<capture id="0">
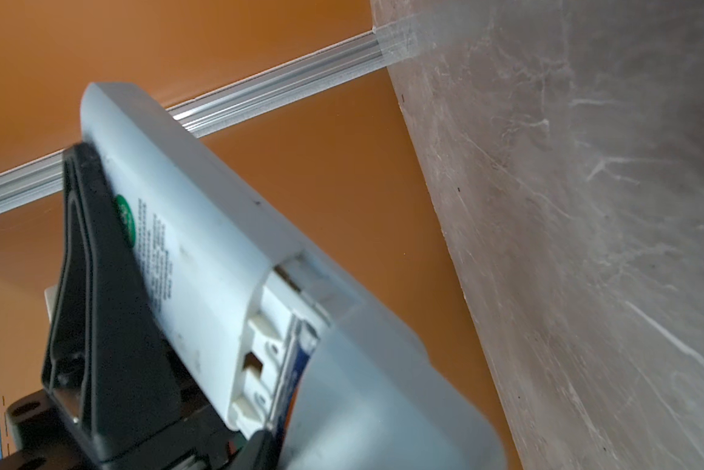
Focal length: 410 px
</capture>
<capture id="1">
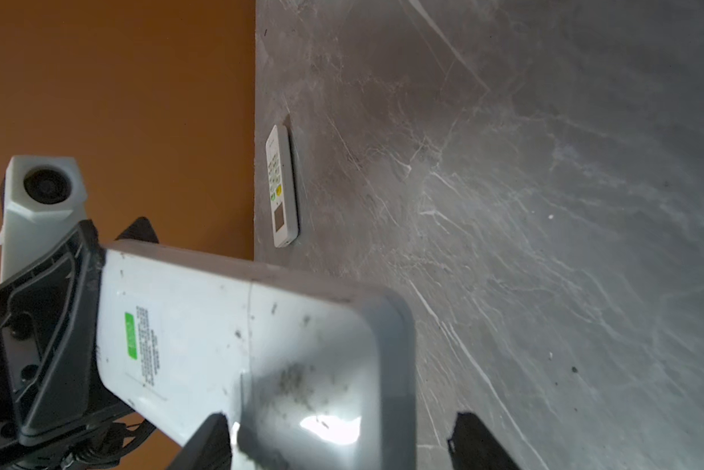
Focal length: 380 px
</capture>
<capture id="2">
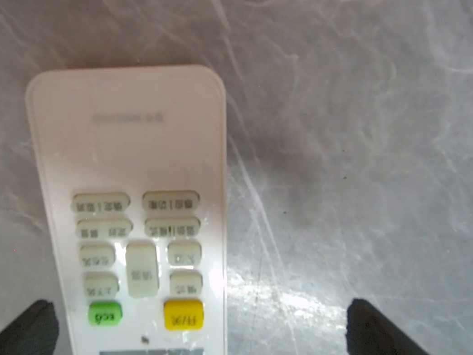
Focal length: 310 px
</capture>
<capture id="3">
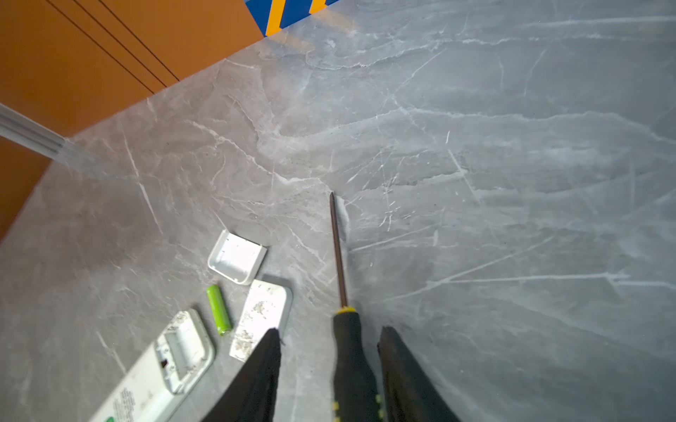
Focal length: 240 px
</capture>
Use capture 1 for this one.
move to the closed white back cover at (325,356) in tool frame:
0.2 cm to the left, 3.0 cm up, 0.6 cm back
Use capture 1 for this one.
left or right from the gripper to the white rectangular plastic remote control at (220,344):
left
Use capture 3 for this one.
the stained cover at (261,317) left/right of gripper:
left
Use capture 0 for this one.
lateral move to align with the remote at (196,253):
3.6 cm to the left
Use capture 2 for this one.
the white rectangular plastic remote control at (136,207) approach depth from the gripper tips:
1.2 cm
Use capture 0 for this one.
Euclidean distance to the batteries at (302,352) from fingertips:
3.1 cm
